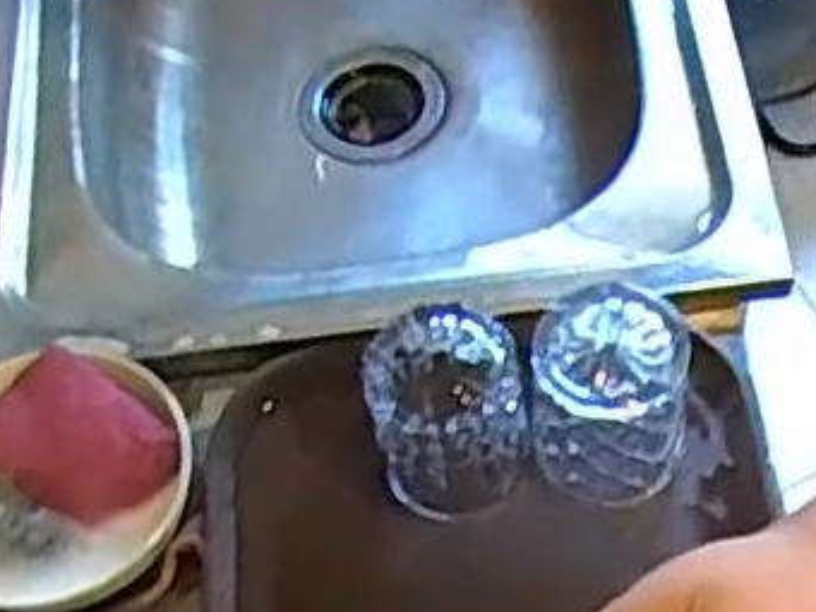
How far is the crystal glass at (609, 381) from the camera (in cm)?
75.8
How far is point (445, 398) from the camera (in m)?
0.733
